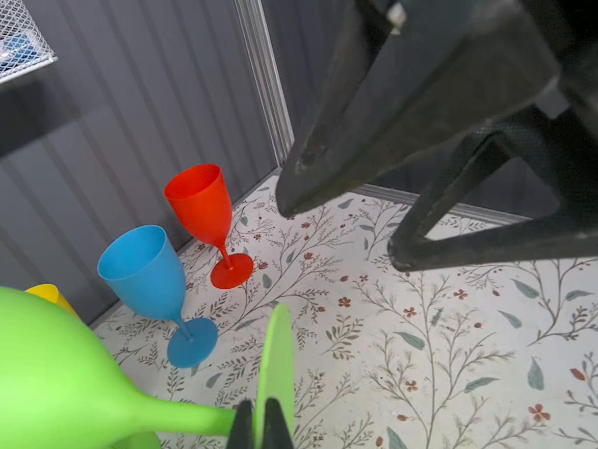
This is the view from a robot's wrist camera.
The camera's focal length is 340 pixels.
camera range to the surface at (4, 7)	30.2 cm
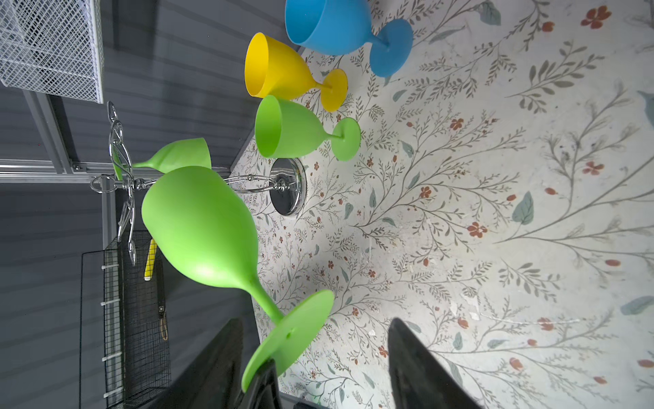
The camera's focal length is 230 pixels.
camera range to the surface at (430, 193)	32.1 cm
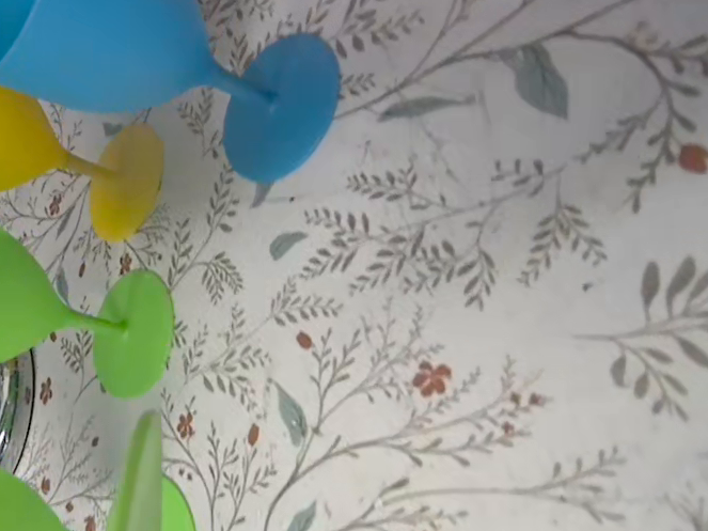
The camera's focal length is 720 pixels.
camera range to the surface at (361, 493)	31.9 cm
